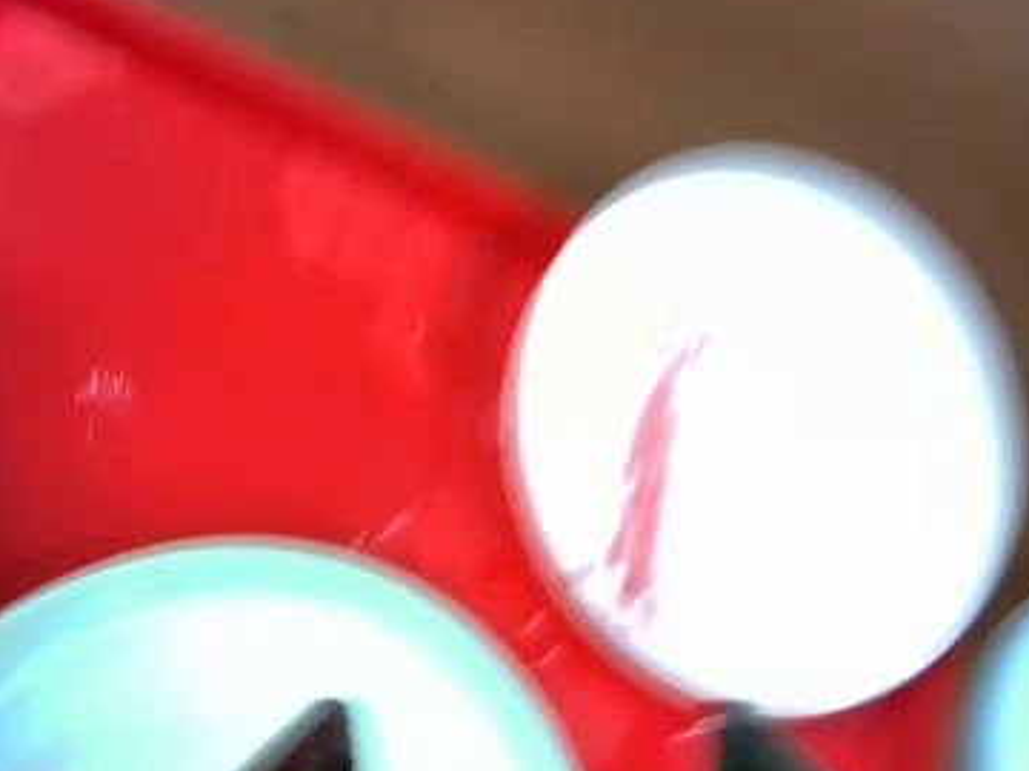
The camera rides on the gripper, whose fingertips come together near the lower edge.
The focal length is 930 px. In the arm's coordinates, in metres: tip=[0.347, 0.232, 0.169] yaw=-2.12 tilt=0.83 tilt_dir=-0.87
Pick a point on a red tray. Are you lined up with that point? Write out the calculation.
Red tray: pixel (75, 301)
Going straight down, the gripper lands at: (324, 736)
Gap right in the picture ≈ -0.081 m
Gap up in the picture ≈ 0.118 m
Picture right, in the arm's axes = (cos(yaw), sin(yaw)) = (cos(-2.12), sin(-2.12)) = (-0.522, -0.853)
Picture up, in the arm's axes = (-sin(yaw), cos(yaw)) = (0.853, -0.522)
Move = gap right × picture right + gap up × picture up = -0.081 × (-0.522, -0.853) + 0.118 × (0.853, -0.522) = (0.143, 0.007) m
New position = tip + move = (0.347, 0.232) + (0.143, 0.007) = (0.490, 0.239) m
Length of the move = √(0.143² + 0.007²) = 0.143 m
Lined up (within 0.02 m)? 0.143 ≥ 0.02, so no
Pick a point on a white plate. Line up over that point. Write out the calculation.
White plate: pixel (761, 386)
Going straight down, the gripper lands at: (324, 736)
Gap right in the picture ≈ 0.141 m
Gap up in the picture ≈ 0.117 m
Picture right, in the arm's axes = (cos(yaw), sin(yaw)) = (cos(-2.12), sin(-2.12)) = (-0.522, -0.853)
Picture up, in the arm's axes = (-sin(yaw), cos(yaw)) = (0.853, -0.522)
Move = gap right × picture right + gap up × picture up = 0.141 × (-0.522, -0.853) + 0.117 × (0.853, -0.522) = (0.026, -0.181) m
New position = tip + move = (0.347, 0.232) + (0.026, -0.181) = (0.373, 0.051) m
Length of the move = √(0.026² + (-0.181)²) = 0.183 m
Lined up already (within 0.02 m)? 0.183 ≥ 0.02, so no
